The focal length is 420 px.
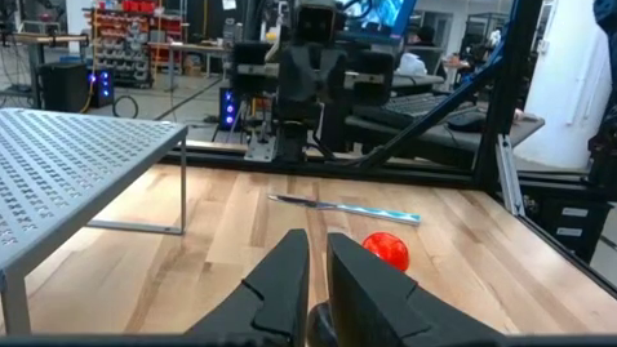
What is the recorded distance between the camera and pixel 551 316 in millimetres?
365

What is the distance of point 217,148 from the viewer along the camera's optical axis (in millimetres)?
647

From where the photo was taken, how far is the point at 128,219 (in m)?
0.432

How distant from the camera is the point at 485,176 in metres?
0.633

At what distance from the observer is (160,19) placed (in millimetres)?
3590

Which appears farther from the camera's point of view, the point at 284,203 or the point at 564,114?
the point at 564,114

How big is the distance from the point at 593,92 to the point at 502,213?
102.24 inches

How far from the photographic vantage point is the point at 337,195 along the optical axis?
21.74 inches

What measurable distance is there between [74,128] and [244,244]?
0.628ft

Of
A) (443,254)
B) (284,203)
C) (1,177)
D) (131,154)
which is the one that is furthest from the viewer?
(284,203)

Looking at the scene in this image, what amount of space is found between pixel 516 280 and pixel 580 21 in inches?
113.69

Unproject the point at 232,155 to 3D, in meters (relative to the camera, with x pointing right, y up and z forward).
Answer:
(-0.118, 0.028, 0.644)

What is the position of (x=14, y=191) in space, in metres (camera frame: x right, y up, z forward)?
(-0.176, -0.011, 0.237)

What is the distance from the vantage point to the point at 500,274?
41.7 centimetres

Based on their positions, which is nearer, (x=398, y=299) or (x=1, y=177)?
(x=398, y=299)

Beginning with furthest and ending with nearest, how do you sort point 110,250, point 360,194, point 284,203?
point 360,194
point 284,203
point 110,250

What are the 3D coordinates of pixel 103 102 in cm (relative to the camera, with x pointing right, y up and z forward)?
(-175.1, 60.7, 345.4)

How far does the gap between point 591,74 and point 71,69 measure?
3557 mm

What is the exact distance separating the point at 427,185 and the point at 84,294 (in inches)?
18.53

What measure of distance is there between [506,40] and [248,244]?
454 mm

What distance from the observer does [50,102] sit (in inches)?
119.87

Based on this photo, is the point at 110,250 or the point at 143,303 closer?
the point at 143,303

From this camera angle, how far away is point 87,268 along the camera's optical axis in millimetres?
348
